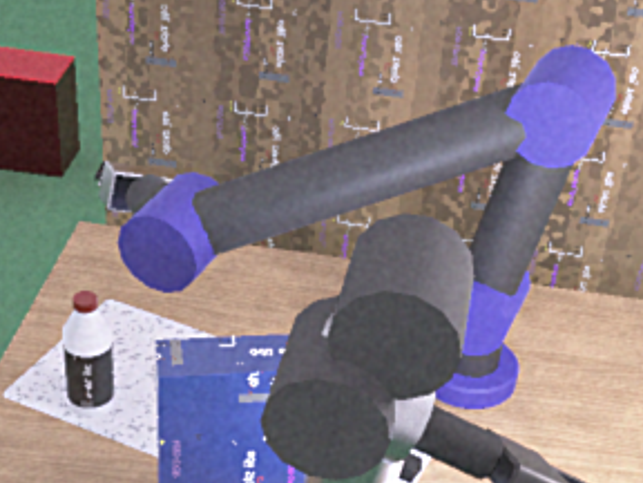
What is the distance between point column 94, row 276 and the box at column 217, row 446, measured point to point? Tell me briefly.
Roughly 0.60 m.

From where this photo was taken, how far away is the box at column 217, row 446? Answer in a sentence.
The camera is 1.30 m from the box at column 217, row 446.

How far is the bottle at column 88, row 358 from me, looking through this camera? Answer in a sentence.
I'd estimate 1.52 m.

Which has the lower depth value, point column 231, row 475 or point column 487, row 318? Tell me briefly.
Point column 231, row 475, I think.

